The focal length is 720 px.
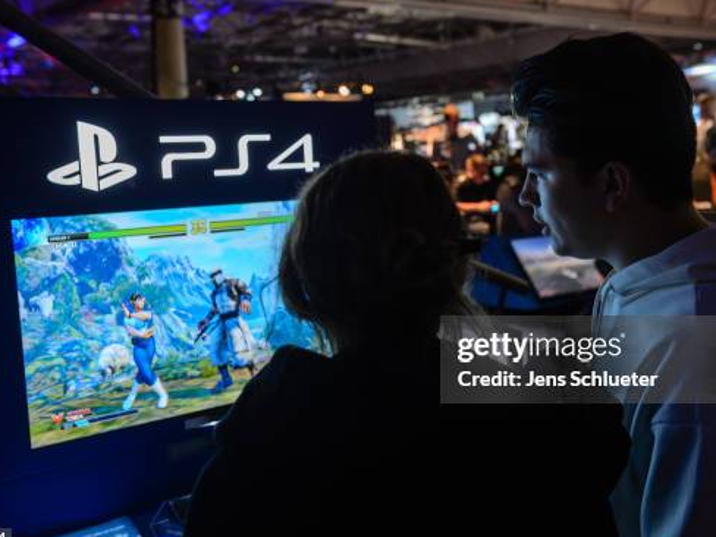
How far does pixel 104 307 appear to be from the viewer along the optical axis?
4.61 feet

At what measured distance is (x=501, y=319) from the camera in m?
2.14

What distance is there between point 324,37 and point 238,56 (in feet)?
8.73

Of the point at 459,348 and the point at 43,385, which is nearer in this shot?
the point at 459,348

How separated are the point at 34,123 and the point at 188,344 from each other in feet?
1.74

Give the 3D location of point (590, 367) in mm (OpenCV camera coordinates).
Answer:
(368, 157, 1134)

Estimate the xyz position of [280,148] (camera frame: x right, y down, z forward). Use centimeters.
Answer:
(-18, -28, 168)

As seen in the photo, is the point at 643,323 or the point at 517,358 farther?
the point at 517,358

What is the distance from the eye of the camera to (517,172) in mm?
6261

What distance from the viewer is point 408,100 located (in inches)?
832

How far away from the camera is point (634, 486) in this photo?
958mm

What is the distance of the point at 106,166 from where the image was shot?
1.43m

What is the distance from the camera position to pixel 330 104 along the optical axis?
1.75 m

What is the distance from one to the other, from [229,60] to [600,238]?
15503 mm

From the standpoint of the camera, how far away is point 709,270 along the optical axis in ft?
2.94

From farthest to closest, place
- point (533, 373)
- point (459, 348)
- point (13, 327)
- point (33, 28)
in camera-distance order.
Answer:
point (33, 28) > point (13, 327) > point (533, 373) > point (459, 348)

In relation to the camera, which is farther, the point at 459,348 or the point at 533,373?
the point at 533,373

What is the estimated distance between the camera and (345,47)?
15829mm

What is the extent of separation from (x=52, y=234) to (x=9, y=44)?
11.9 meters

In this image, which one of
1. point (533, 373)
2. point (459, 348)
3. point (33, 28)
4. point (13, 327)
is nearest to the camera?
point (459, 348)

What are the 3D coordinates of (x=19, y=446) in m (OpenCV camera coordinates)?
(-0.64, 0.34, 1.36)

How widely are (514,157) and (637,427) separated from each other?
25.8 feet

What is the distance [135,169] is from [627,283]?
98cm
